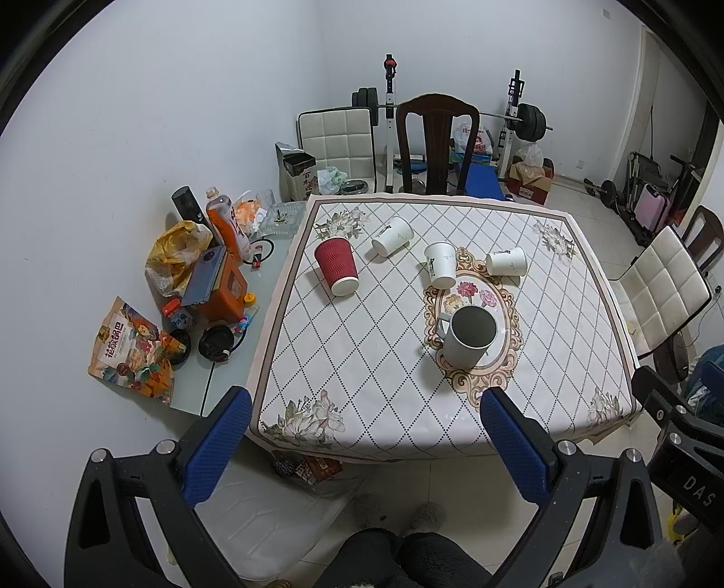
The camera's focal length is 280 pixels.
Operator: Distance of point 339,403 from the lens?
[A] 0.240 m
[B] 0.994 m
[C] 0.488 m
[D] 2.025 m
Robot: [C] 0.488 m
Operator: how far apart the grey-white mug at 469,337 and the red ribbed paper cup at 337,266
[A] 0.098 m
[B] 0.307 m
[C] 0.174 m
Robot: [B] 0.307 m
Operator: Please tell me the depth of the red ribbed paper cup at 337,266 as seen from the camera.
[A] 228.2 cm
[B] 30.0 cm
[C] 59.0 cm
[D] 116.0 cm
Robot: [C] 59.0 cm
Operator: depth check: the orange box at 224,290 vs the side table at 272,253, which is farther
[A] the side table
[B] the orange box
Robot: [A] the side table
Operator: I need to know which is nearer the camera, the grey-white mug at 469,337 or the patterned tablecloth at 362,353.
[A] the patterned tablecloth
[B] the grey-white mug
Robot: [B] the grey-white mug
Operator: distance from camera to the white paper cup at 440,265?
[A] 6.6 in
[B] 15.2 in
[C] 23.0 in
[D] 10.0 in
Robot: [C] 23.0 in
